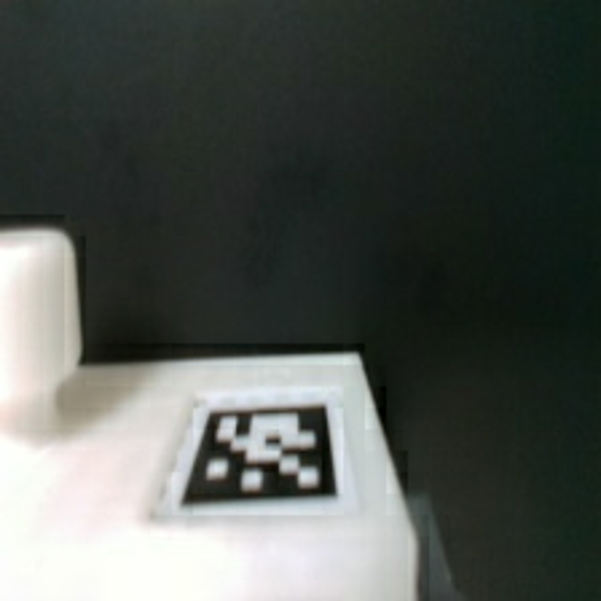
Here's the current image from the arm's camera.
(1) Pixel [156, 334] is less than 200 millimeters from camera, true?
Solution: Yes.
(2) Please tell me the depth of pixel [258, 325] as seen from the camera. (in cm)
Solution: 9.2 centimeters.
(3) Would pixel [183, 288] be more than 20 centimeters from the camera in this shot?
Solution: No.
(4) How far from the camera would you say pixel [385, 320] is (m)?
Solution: 0.092 meters.
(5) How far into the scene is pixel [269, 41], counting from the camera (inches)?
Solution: 3.3 inches.
